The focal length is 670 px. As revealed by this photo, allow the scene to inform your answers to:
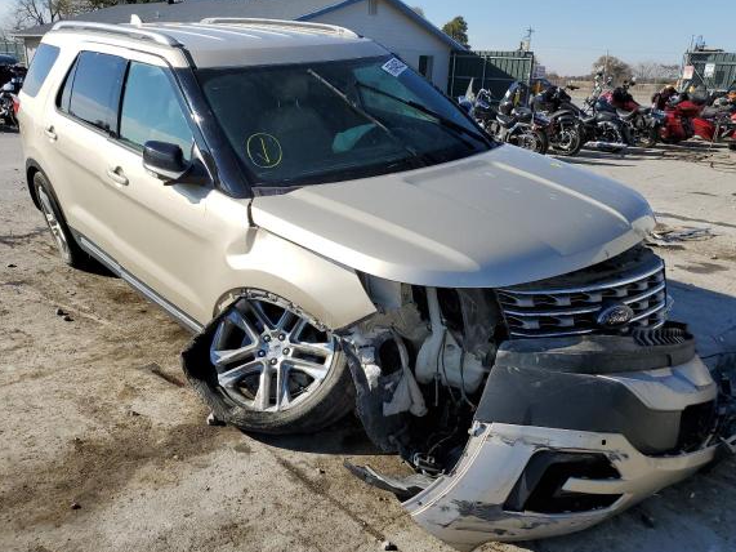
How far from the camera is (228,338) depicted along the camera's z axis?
11.1ft

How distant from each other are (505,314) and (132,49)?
2.87 m

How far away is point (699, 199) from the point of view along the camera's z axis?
9.68 m

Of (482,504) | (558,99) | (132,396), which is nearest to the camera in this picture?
(482,504)

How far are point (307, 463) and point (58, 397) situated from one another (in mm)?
1529

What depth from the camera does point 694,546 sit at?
2728mm

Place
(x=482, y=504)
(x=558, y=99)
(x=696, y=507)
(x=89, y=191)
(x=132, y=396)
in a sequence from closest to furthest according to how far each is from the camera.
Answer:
(x=482, y=504) → (x=696, y=507) → (x=132, y=396) → (x=89, y=191) → (x=558, y=99)

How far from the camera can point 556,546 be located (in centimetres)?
270

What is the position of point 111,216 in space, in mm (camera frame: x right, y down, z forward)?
(-1616, -377, 4207)

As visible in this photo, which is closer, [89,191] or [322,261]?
[322,261]

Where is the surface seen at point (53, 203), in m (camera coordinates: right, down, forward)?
(-2.45, -0.57, 5.20)

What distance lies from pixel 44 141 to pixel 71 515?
319cm

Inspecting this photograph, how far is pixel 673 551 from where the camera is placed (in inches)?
106

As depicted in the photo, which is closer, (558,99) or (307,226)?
(307,226)

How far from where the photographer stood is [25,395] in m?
3.71

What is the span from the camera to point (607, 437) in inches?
94.5

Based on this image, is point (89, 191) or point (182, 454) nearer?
point (182, 454)

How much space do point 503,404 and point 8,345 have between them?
339 centimetres

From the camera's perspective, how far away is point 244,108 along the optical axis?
11.5 feet

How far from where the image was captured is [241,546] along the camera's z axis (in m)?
2.67

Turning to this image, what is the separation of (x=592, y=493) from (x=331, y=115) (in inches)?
91.4

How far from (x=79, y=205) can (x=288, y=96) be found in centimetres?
193

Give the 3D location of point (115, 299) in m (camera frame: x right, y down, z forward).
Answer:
(-1.93, 0.18, 5.08)
